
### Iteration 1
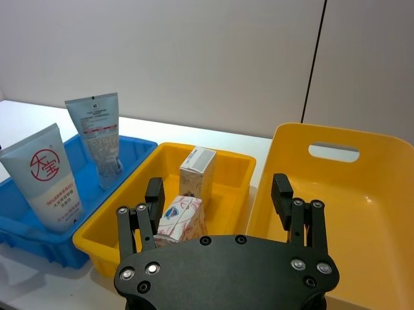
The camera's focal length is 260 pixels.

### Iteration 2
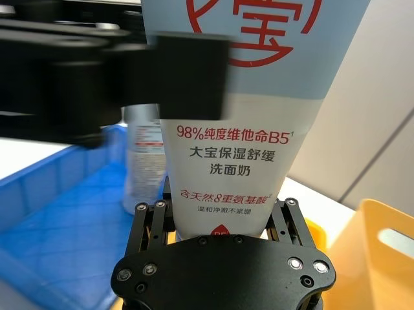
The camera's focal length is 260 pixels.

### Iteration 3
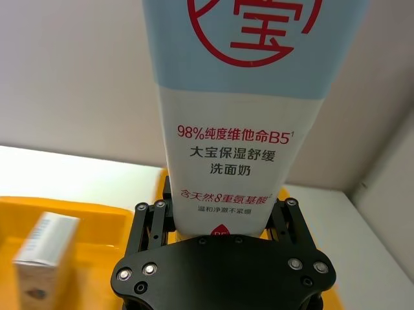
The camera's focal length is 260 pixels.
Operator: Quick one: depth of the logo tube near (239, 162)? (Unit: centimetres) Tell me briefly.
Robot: The depth is 9.7 cm.
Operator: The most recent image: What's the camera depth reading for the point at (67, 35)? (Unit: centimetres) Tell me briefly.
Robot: 36.1 cm or so.
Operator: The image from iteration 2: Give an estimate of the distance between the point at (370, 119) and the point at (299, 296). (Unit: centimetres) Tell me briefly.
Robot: It's about 40.2 cm.
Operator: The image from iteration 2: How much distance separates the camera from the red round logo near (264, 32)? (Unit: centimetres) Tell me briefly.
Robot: I'd estimate 6.9 cm.
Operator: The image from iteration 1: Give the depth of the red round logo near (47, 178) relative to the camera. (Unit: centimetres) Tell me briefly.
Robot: Somewhere near 29.7 cm.
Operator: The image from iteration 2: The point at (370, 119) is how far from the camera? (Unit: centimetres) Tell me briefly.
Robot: Approximately 40.7 cm.
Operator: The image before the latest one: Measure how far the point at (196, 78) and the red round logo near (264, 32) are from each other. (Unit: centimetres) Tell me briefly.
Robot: Somewhere around 2.2 cm.
